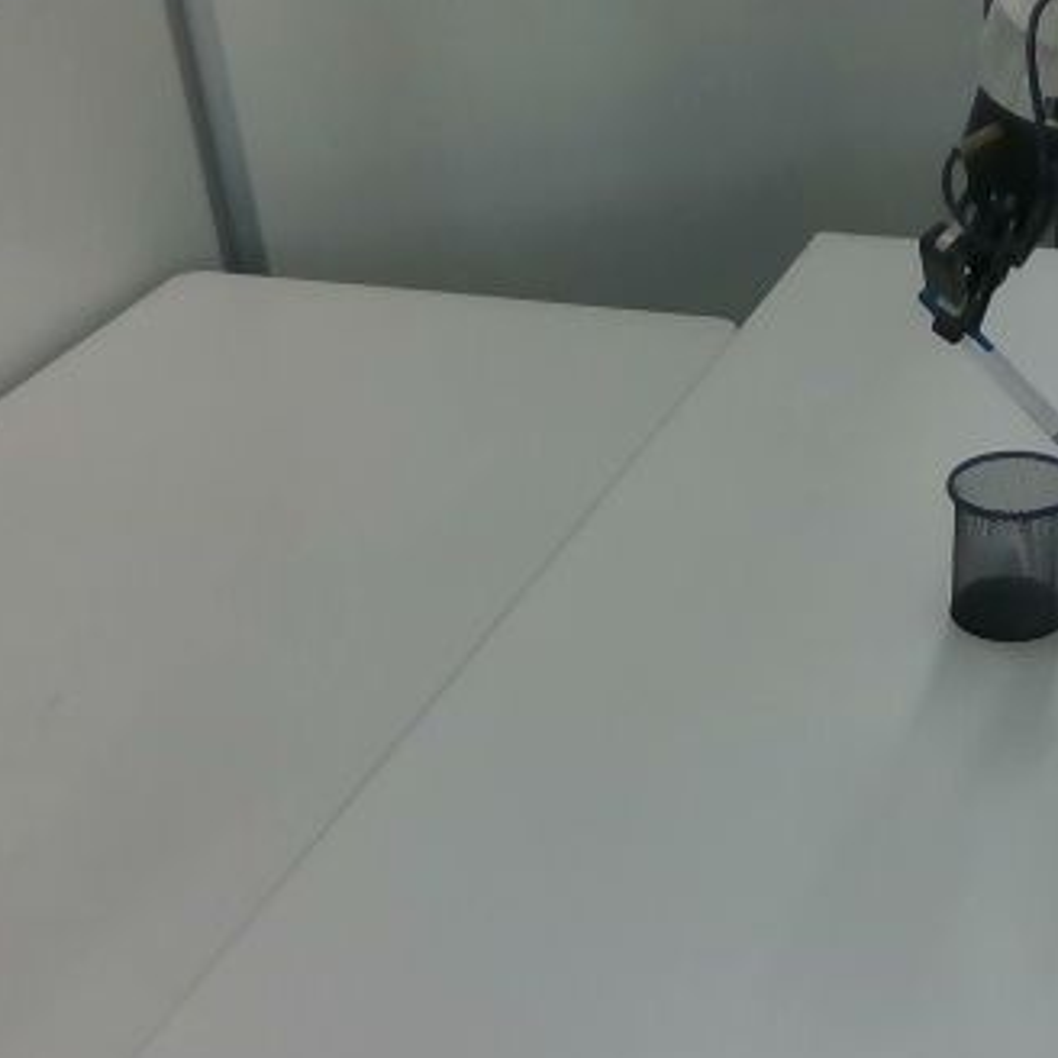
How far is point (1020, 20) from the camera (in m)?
1.12
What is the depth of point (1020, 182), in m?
1.19
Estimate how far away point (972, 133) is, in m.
1.20
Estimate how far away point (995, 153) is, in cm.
118.8
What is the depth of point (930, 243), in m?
1.22
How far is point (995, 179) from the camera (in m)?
1.20
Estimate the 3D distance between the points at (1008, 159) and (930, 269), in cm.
9.0
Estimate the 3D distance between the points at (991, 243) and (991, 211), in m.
0.03
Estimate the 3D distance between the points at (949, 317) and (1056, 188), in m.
0.12
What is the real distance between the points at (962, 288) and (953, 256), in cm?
4.4
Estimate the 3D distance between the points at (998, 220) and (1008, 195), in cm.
3.2
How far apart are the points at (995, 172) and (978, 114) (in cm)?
3.5
